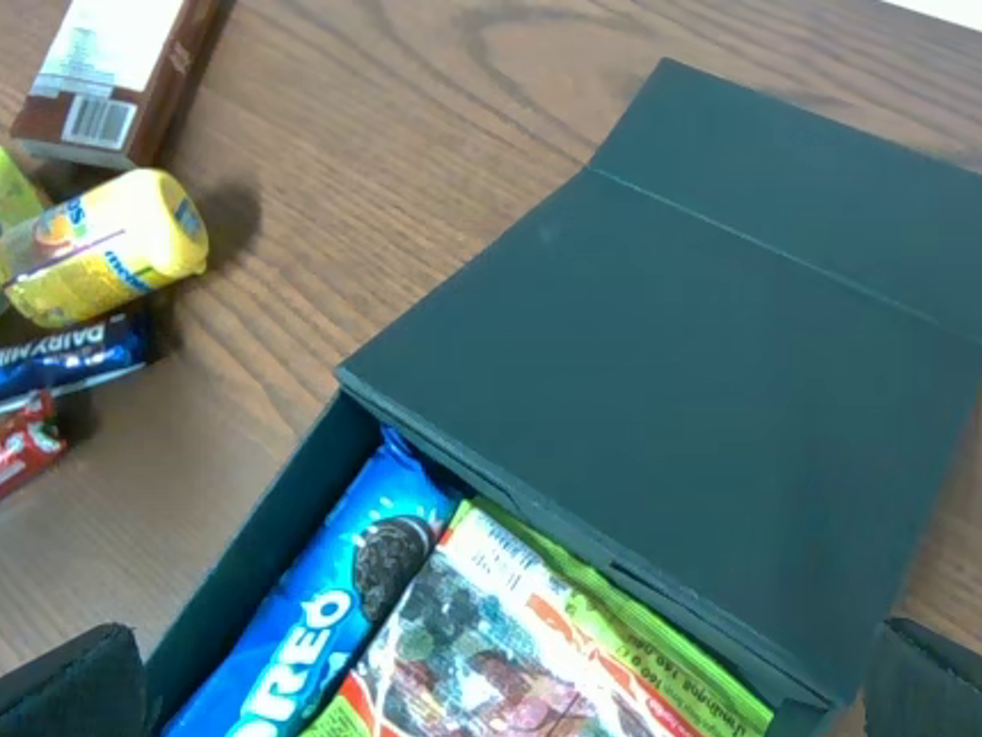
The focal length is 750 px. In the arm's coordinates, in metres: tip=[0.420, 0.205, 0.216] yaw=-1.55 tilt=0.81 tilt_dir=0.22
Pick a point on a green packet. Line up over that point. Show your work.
Green packet: at (523, 685)
Spot straight below the gripper: (602, 684)
Error right in the picture ≈ -0.030 m
Error up in the picture ≈ 0.000 m
Picture right, in the arm's axes = (cos(yaw), sin(yaw)) = (cos(-1.55), sin(-1.55)) = (0.021, -1.000)
Picture up, in the arm's axes = (-sin(yaw), cos(yaw)) = (1.000, 0.021)
Move = error right × picture right + error up × picture up = -0.030 × (0.021, -1.000) + 0.000 × (1.000, 0.021) = (-0.001, 0.030) m
Goal = tip + move = (0.420, 0.205) + (-0.001, 0.030) = (0.419, 0.235) m
Length of the move = √((-0.001)² + 0.030²) = 0.030 m
Lined up to begin with (within 0.02 m)? 0.030 ≥ 0.02, so no
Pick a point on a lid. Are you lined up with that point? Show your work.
Lid: at (729, 298)
Spot straight below the gripper: (602, 684)
Error right in the picture ≈ 0.061 m
Error up in the picture ≈ 0.155 m
Picture right, in the arm's axes = (cos(yaw), sin(yaw)) = (cos(-1.55), sin(-1.55)) = (0.021, -1.000)
Picture up, in the arm's axes = (-sin(yaw), cos(yaw)) = (1.000, 0.021)
Move = error right × picture right + error up × picture up = 0.061 × (0.021, -1.000) + 0.155 × (1.000, 0.021) = (0.156, -0.058) m
Goal = tip + move = (0.420, 0.205) + (0.156, -0.058) = (0.576, 0.147) m
Length of the move = √(0.156² + (-0.058)²) = 0.166 m
Lined up (within 0.02 m)? 0.166 ≥ 0.02, so no
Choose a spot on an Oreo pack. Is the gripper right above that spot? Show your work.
Oreo pack: at (282, 664)
Spot straight below the gripper: (602, 684)
Error right in the picture ≈ -0.120 m
Error up in the picture ≈ 0.005 m
Picture right, in the arm's axes = (cos(yaw), sin(yaw)) = (cos(-1.55), sin(-1.55)) = (0.021, -1.000)
Picture up, in the arm's axes = (-sin(yaw), cos(yaw)) = (1.000, 0.021)
Move = error right × picture right + error up × picture up = -0.120 × (0.021, -1.000) + 0.005 × (1.000, 0.021) = (0.002, 0.120) m
Goal = tip + move = (0.420, 0.205) + (0.002, 0.120) = (0.422, 0.325) m
Length of the move = √(0.002² + 0.120²) = 0.120 m
Lined up (within 0.02 m)? 0.120 ≥ 0.02, so no
